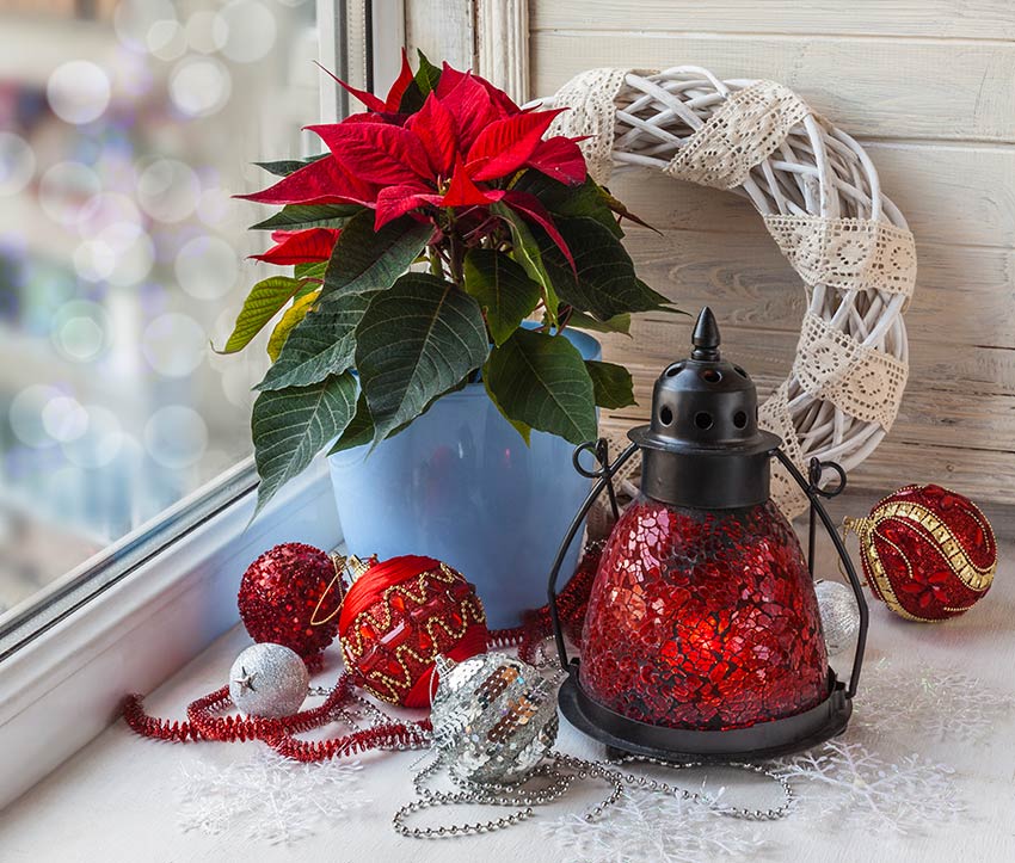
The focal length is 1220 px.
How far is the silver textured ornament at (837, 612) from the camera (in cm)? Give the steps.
Opposite edges: (822, 579), (838, 654)
Physical size ≈ 5.6 cm
Size in the image = sqrt((838 - 822)^2 + (654 - 579)^2) = 77 px
Depth = focal length * physical size / size in the image = 1220 * 5.6 / 77 = 88.7 cm
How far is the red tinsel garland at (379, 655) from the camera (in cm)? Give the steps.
Opposite edges: (128, 700), (582, 625)
Physical size ≈ 30.3 cm
Size in the image = sqrt((582 - 128)^2 + (700 - 625)^2) = 460 px
Depth = focal length * physical size / size in the image = 1220 * 30.3 / 460 = 80.4 cm
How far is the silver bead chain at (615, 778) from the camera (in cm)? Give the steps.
Opposite edges: (401, 806), (792, 788)
Physical size ≈ 23.4 cm
Size in the image = sqrt((792 - 401)^2 + (806 - 788)^2) = 391 px
Depth = focal length * physical size / size in the image = 1220 * 23.4 / 391 = 73.0 cm
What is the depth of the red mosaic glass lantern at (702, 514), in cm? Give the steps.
Opposite edges: (708, 307), (708, 764)
Physical size ≈ 27.3 cm
Size in the image = 764 - 307 = 457 px
Depth = focal length * physical size / size in the image = 1220 * 27.3 / 457 = 72.9 cm
